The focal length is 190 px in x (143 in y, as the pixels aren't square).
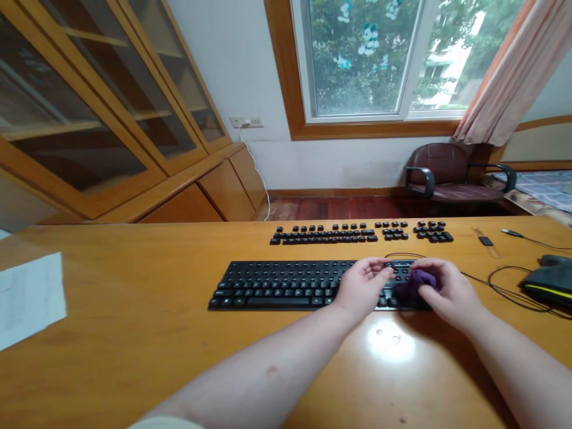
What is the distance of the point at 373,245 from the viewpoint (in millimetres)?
443

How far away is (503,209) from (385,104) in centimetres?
632.6

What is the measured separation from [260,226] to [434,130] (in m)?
1.685

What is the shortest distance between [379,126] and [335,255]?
4.923 ft

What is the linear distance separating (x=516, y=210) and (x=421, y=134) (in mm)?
996

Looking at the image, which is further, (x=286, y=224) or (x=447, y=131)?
(x=447, y=131)

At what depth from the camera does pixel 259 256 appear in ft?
1.562

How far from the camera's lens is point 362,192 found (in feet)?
5.952

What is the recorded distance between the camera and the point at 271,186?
200.7cm

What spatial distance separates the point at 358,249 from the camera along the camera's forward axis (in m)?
0.437

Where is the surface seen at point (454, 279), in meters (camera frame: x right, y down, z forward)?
(0.232, 0.122, 0.215)

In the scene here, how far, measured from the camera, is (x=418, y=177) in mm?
1174

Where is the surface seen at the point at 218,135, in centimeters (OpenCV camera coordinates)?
(-48.8, -79.6, 154.8)

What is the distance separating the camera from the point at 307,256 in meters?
0.442

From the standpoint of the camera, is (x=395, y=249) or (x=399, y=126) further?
(x=399, y=126)

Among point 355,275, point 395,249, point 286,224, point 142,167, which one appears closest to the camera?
point 355,275

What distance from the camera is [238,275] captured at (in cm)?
43.6

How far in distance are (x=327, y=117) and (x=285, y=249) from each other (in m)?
1.406

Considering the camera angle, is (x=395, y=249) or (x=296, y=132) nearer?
(x=395, y=249)

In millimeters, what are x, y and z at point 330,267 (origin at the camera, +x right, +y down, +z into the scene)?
(100, 157, 401)

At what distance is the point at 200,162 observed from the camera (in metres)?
1.238

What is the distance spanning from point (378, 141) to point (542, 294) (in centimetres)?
159.2

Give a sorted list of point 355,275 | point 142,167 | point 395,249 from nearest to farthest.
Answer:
point 355,275 < point 395,249 < point 142,167
